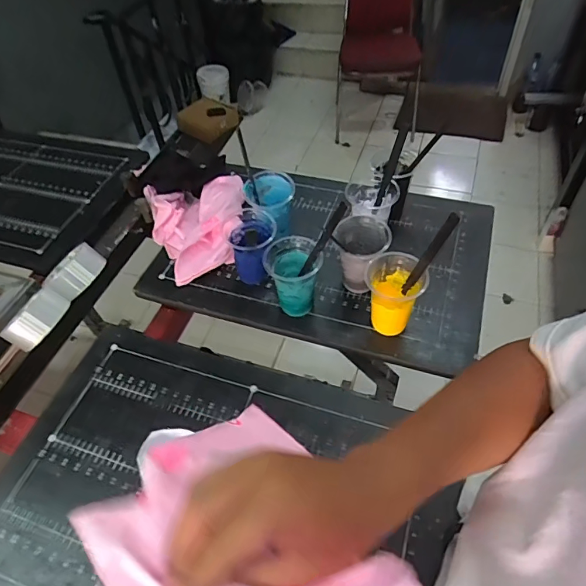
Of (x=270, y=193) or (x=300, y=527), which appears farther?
(x=270, y=193)

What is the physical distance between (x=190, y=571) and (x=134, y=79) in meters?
2.515

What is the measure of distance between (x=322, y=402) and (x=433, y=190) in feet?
4.803

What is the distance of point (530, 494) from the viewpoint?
0.326 meters

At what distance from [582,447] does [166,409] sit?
0.520m

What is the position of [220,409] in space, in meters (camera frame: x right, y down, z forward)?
(-0.104, 0.167, 0.637)

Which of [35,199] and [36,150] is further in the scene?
[36,150]

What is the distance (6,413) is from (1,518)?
0.162 metres

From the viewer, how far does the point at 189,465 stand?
12.12 inches

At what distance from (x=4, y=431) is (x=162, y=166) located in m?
0.545

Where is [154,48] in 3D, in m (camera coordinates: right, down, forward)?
(-0.748, -1.318, 2.389)

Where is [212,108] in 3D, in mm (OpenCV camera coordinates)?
(-438, -998, 2400)

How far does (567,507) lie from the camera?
281 millimetres

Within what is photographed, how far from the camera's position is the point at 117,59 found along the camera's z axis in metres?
2.234

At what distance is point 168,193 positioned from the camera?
34.74 inches

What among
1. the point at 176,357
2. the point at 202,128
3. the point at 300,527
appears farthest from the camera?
the point at 202,128

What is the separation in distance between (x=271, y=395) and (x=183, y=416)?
5.08 inches

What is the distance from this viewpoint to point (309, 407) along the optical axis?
0.630 metres

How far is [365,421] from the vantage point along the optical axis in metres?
0.608

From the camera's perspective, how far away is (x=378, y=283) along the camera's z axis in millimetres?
676

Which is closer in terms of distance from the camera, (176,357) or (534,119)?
(176,357)

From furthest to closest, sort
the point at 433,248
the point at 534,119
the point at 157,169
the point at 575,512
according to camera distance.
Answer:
the point at 534,119 > the point at 157,169 > the point at 433,248 > the point at 575,512

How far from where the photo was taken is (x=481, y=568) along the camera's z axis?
0.342 metres
